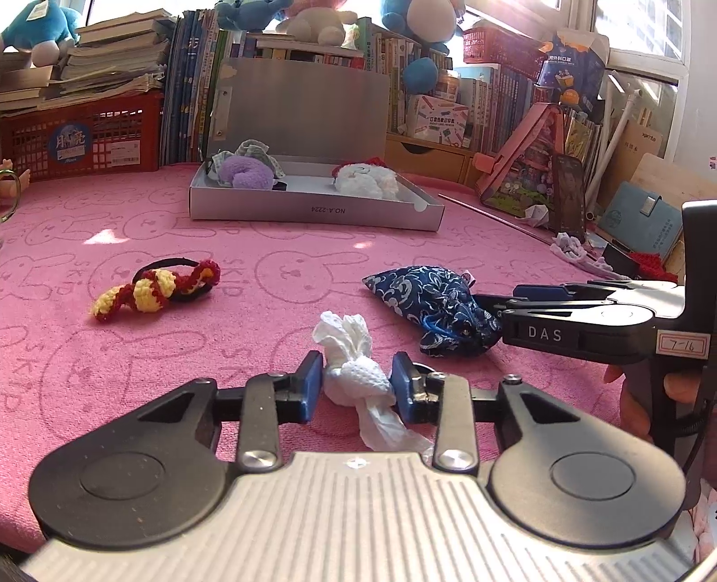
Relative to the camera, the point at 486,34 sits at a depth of 58.0 centimetres.
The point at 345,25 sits 54.7 centimetres from the camera.
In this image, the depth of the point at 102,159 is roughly 43.4 centimetres.
